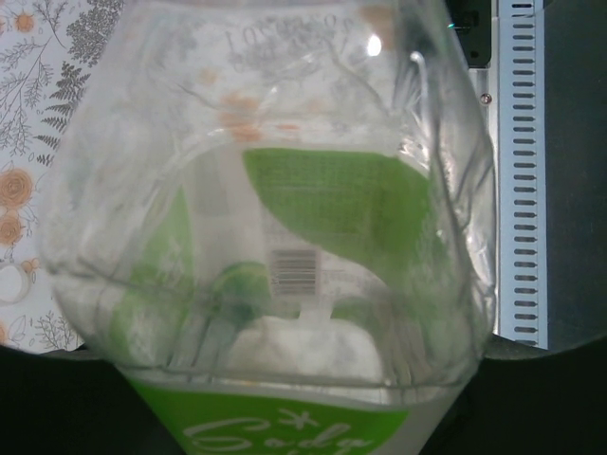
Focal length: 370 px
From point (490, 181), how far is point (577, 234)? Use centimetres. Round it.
9 centimetres
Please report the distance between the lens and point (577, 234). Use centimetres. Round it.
32 centimetres
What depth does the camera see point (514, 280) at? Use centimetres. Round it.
32 centimetres
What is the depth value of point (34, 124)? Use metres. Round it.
0.37 metres
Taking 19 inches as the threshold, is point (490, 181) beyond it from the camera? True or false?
false
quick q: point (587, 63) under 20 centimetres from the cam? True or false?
false
